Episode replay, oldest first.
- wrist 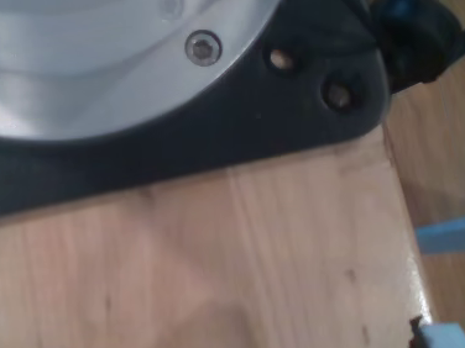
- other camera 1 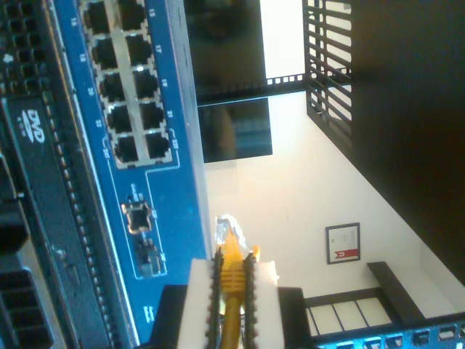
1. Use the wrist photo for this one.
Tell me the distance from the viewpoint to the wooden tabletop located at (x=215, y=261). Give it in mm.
Roughly 186 mm
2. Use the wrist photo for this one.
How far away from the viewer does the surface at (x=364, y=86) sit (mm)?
Roughly 192 mm
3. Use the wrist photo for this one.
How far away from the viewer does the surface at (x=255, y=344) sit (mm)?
Roughly 185 mm
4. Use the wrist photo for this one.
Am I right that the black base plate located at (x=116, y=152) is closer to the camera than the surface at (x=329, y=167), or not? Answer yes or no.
Yes
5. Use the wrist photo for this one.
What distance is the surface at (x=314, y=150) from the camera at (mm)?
Roughly 193 mm
